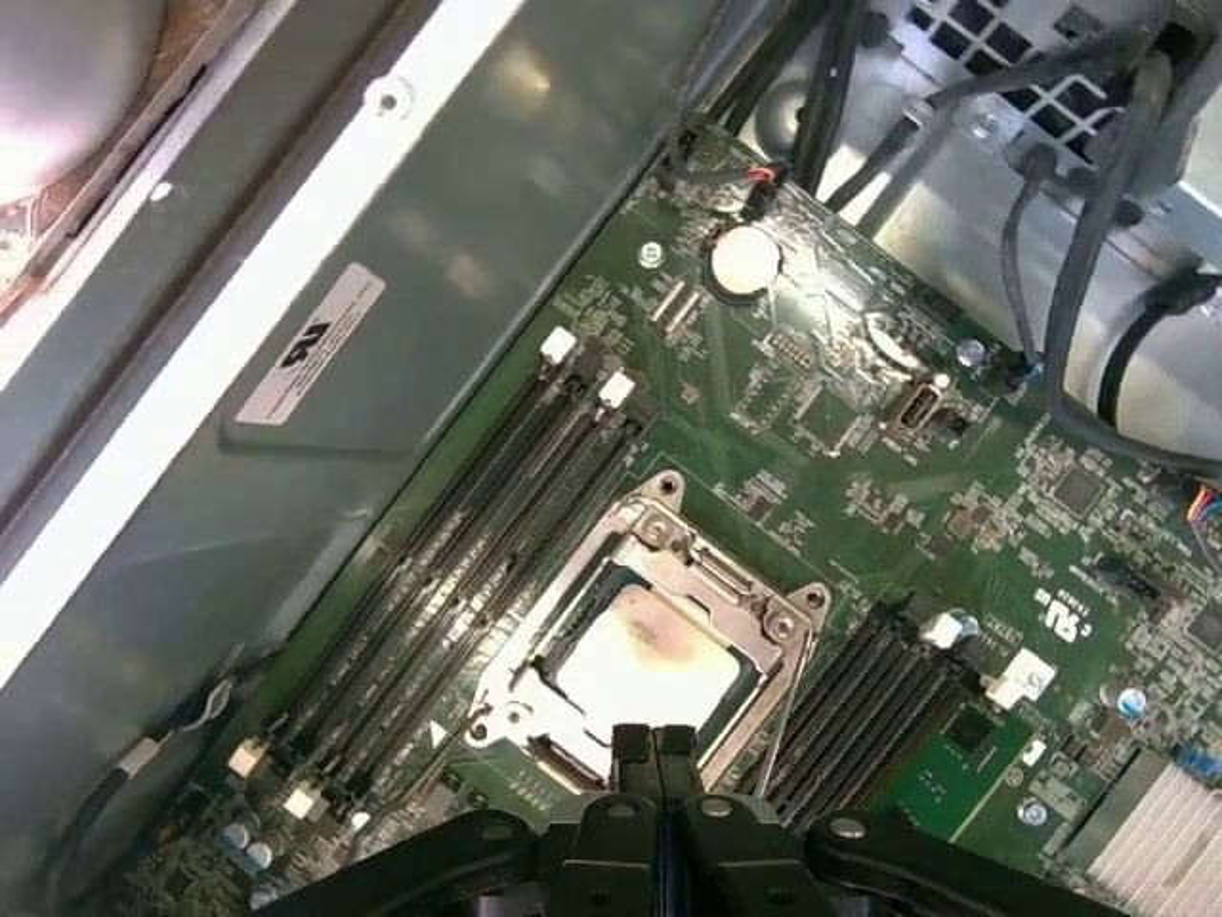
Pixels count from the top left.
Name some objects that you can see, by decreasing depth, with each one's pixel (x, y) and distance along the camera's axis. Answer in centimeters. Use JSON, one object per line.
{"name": "black cable", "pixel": [737, 104], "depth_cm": 24.0}
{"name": "black cable", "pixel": [1039, 163], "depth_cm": 23.8}
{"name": "black cable", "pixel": [829, 81], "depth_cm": 23.4}
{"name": "black cable", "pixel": [1180, 295], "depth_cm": 23.2}
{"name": "green motherboard", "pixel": [841, 426], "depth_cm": 22.8}
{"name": "round silver metal object", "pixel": [1030, 812], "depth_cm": 22.7}
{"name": "round silver metal object", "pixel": [970, 352], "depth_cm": 22.7}
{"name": "round silver metal object", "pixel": [652, 255], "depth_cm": 22.6}
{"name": "round silver metal object", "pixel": [781, 625], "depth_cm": 22.2}
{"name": "silver metal heatsink", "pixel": [1156, 843], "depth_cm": 21.9}
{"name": "black cable", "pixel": [676, 167], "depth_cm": 21.0}
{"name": "black cable", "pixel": [1106, 54], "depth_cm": 19.2}
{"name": "black cable", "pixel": [67, 847], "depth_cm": 17.2}
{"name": "black cable", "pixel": [1138, 123], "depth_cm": 15.7}

